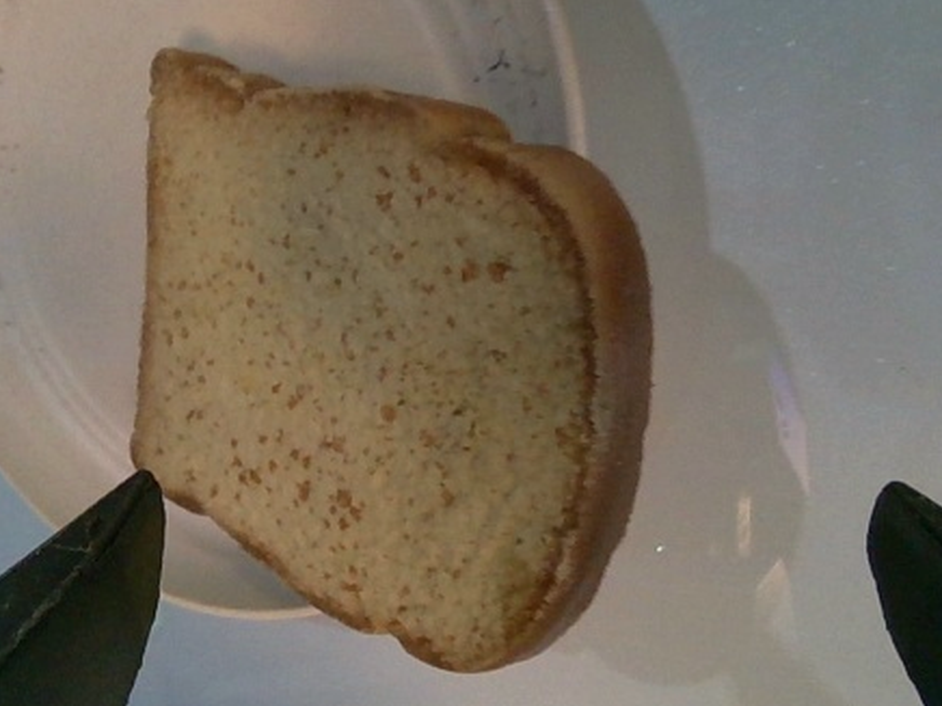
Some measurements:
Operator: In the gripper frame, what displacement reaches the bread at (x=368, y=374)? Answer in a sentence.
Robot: The hand-frame displacement from the fingertips to the bread at (x=368, y=374) is 2.4 cm to the left, 2.8 cm down and 7.0 cm forward.
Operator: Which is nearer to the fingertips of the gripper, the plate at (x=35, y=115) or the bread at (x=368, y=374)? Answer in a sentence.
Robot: In the comparison of the plate at (x=35, y=115) and the bread at (x=368, y=374), the gripper's nearest is the bread.
